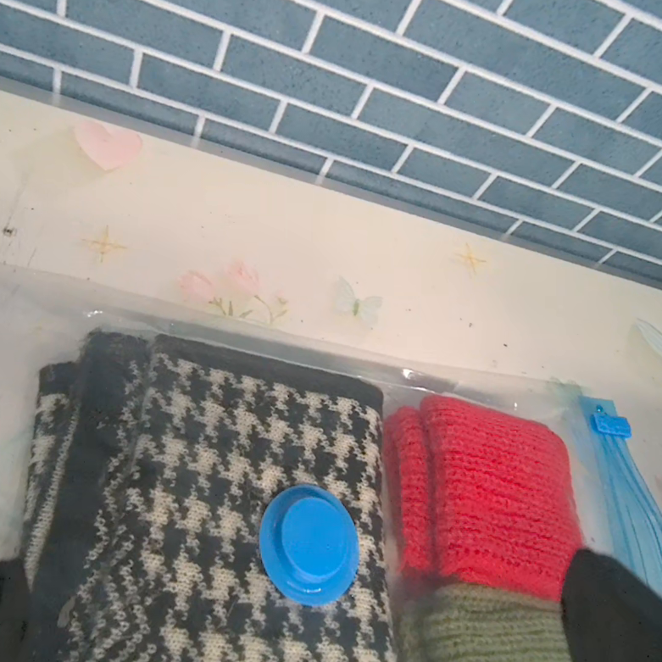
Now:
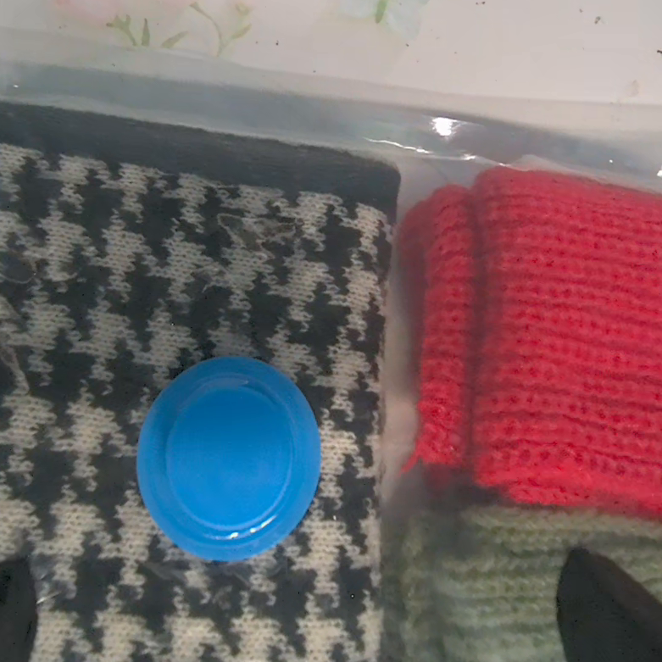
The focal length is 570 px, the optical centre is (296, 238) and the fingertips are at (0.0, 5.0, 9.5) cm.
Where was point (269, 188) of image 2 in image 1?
[321, 394]
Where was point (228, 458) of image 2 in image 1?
[314, 537]
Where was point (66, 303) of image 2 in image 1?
[216, 448]
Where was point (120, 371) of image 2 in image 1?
[246, 490]
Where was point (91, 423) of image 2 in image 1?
[230, 520]
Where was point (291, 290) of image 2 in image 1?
[336, 449]
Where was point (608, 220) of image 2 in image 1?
[492, 426]
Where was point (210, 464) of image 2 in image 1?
[305, 540]
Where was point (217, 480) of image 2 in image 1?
[310, 550]
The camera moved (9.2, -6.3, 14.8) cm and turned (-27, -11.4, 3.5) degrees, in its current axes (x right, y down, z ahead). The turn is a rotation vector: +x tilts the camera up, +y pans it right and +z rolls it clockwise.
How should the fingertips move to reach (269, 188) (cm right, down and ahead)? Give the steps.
Same point in image 1: (321, 394)
Lens distortion: small
With the camera's turn undone = (321, 394) rotated by (27, 11.4, -3.5) degrees = (439, 114)
Disparity in x = 439 - 269 = 170 px
Pixels from centre = 439 - 296 = 143 px
Depth = (focal length · move right - pixels from centre · move ahead) / disparity = (570 · 9.2 - 143 · 14.8) / 170 = (5244 - 2116.4) / 170 = 3127.6 / 170 = 18.4 cm
Right of the camera = (x - centre x) · depth / focal length = (269 - 296) · 18.4 / 570 = -0.9 cm
Down from the camera = (y - centre y) · depth / focal length = (188 - 238) · 18.4 / 570 = -1.6 cm
Offset = (right, down, depth) - fingertips = (-0.9, -1.6, 18.4) - (0.0, 5.0, 9.5) = (-0.9, -6.6, 8.9) cm
Would closing now pinch that exact spot? no
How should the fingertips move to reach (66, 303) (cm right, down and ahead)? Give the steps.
Same point in image 1: (216, 448)
Lens distortion: small
With the camera's turn undone = (216, 448) rotated by (27, 11.4, -3.5) degrees = (337, 170)
Disparity in x = 337 - 66 = 271 px
Pixels from centre = 337 - 296 = 41 px
Depth = (focal length · move right - pixels from centre · move ahead) / disparity = (570 · 9.2 - 41 · 14.8) / 271 = (5244 - 606.8) / 271 = 4637.2 / 271 = 17.1 cm
Right of the camera = (x - centre x) · depth / focal length = (66 - 296) · 17.1 / 570 = -6.9 cm
Down from the camera = (y - centre y) · depth / focal length = (303 - 238) · 17.1 / 570 = 1.9 cm
Offset = (right, down, depth) - fingertips = (-6.9, 1.9, 17.1) - (0.0, 5.0, 9.5) = (-6.9, -3.1, 7.6) cm
Would closing now pinch that exact spot? no
